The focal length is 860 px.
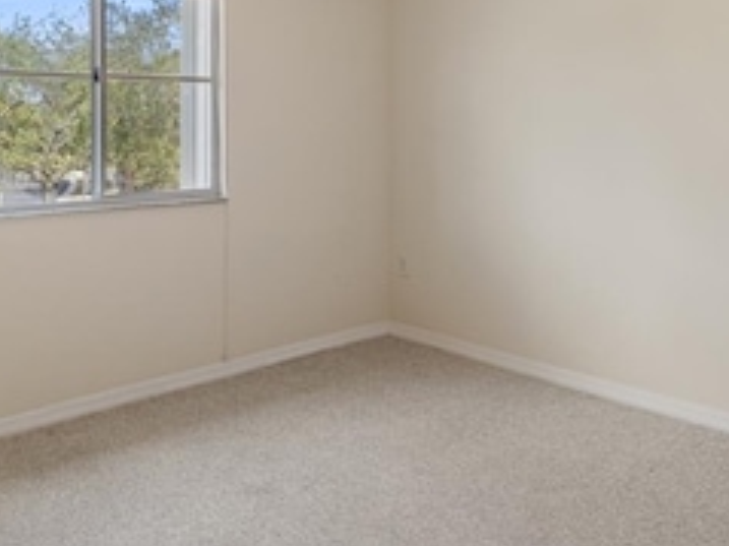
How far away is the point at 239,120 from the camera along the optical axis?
4132 mm

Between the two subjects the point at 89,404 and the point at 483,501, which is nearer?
the point at 483,501

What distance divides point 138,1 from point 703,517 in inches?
120

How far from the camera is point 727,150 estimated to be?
3.38m

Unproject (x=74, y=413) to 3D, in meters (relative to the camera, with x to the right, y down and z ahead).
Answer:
(-1.21, 0.56, 3.75)

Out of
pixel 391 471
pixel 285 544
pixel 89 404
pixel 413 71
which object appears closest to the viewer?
pixel 285 544

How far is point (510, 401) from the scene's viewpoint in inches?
155

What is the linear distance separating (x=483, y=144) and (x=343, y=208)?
2.80 feet

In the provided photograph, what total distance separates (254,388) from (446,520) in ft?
4.88

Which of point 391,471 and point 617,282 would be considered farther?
point 617,282

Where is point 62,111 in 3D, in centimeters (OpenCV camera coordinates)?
(-129, -70, 362)

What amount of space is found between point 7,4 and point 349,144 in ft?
6.21

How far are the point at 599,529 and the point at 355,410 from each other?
1305 millimetres

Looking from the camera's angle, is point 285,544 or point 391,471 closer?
point 285,544

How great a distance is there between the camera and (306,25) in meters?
4.32

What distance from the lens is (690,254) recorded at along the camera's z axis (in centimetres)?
358

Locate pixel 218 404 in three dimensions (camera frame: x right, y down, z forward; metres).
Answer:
(-0.64, 0.54, 3.90)

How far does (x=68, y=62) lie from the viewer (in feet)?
11.8

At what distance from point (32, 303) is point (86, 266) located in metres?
0.27

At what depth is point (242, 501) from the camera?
118 inches

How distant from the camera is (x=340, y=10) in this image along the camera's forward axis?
445 centimetres

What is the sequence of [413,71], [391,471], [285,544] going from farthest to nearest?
[413,71] > [391,471] > [285,544]

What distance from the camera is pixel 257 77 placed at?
4165 mm
